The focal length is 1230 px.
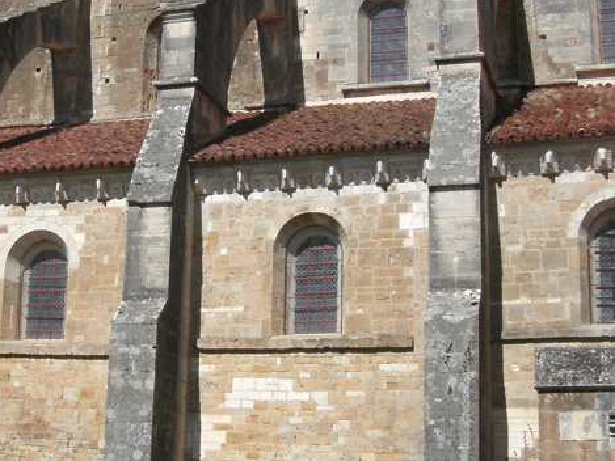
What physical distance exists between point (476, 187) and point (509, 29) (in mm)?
5594

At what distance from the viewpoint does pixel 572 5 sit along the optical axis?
21874 millimetres

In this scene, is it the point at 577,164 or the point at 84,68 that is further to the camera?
the point at 84,68

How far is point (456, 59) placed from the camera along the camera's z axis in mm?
18648

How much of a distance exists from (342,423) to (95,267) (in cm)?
481

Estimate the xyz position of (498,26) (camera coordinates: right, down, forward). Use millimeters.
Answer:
(3309, -3548, 21837)

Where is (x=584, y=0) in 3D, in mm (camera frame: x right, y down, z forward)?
(4753, -3978, 21829)

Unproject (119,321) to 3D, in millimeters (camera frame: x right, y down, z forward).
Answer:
(-2733, 1332, 17847)

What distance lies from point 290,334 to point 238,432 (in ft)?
5.54

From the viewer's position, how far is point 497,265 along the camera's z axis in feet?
59.1

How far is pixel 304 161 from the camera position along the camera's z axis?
62.4ft

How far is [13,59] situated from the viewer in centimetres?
2223

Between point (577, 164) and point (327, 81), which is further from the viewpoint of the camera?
point (327, 81)

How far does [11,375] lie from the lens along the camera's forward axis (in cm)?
1956

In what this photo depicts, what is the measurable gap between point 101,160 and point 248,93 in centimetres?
411

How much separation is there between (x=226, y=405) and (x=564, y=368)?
7.60 m

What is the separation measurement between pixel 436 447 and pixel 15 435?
703cm

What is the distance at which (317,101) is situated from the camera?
2246 cm

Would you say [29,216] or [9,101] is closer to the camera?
[29,216]

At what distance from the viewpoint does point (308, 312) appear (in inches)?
746

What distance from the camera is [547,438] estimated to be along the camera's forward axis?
1185 cm
